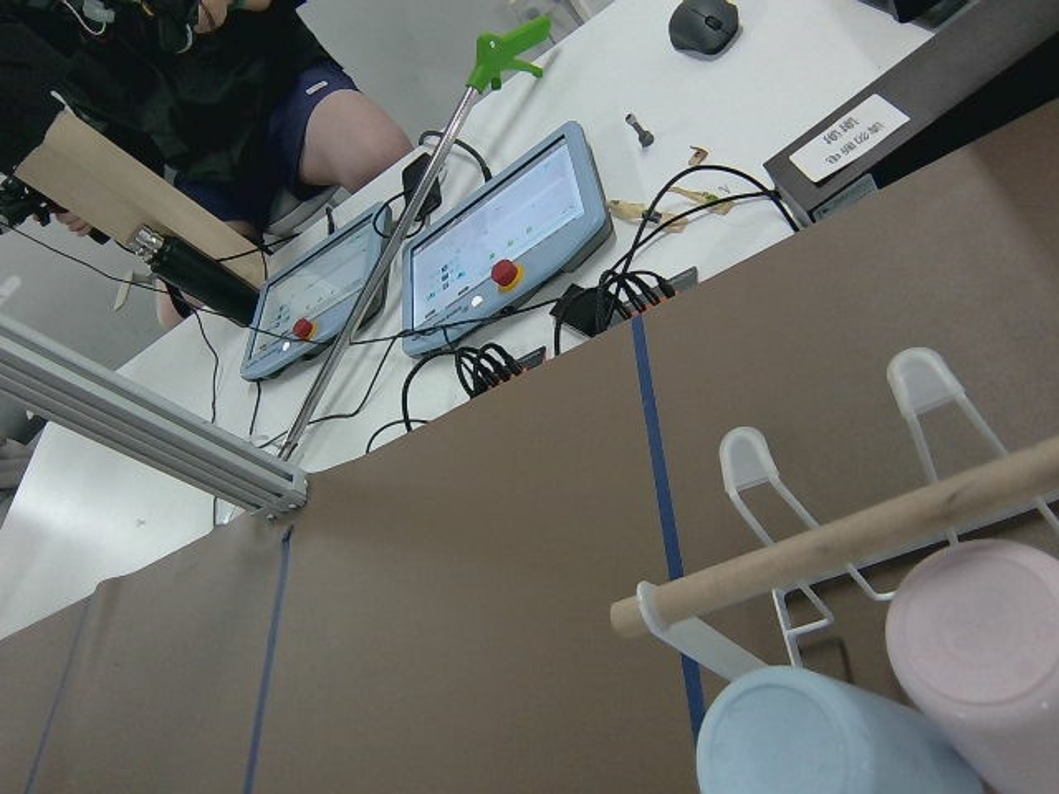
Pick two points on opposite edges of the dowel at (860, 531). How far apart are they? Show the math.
Real size ≈ 1.3 cm
Edges: (854, 514), (869, 556)
Size in the image = sqrt((869 - 854)^2 + (556 - 514)^2) = 45 px
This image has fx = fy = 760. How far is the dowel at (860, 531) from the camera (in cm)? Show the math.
Depth = focal length * real size / size in the image = 760 * 1.3 / 45 = 22.0 cm
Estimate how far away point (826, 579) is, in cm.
40.5
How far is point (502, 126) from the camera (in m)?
1.107
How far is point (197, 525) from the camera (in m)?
1.099
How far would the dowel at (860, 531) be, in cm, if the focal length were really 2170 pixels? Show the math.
Depth = focal length * real size / size in the image = 2170 * 1.3 / 45 = 62.7 cm
